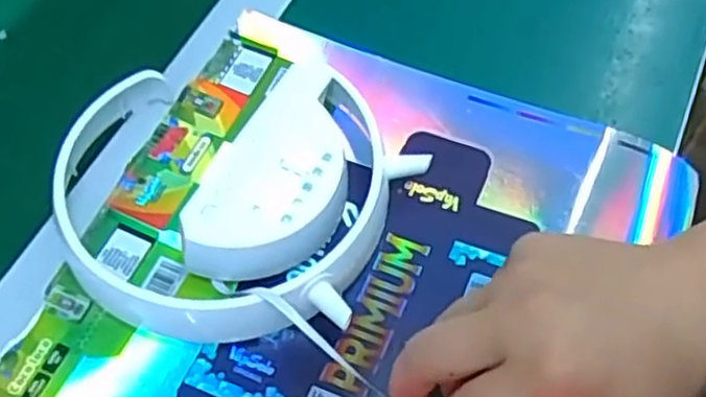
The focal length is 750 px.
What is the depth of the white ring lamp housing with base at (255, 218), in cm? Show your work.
Opposite edges: (54, 165), (428, 165)
Real size: about 18.9 cm
Size in the image = 428 - 54 = 374 px
Depth = focal length * real size / size in the image = 750 * 18.9 / 374 = 37.9 cm
